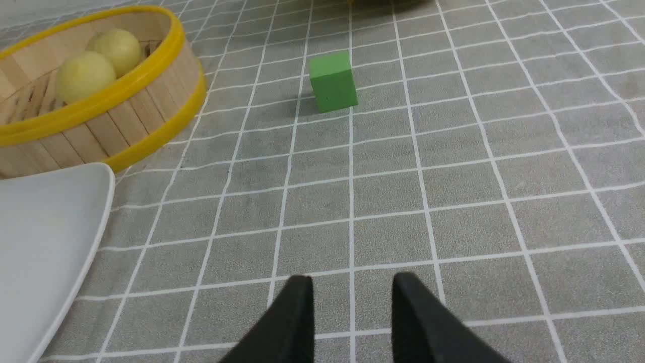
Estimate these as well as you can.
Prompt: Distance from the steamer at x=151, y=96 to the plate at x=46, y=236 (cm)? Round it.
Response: Approximately 14 cm.

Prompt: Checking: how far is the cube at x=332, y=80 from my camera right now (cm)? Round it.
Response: Approximately 38 cm.

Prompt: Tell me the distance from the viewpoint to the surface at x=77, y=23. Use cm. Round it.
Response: Approximately 52 cm.

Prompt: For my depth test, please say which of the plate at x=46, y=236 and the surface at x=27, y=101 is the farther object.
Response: The surface at x=27, y=101.

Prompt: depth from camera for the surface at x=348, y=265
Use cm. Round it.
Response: Approximately 27 cm.

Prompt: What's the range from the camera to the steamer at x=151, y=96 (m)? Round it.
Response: Approximately 0.39 m.

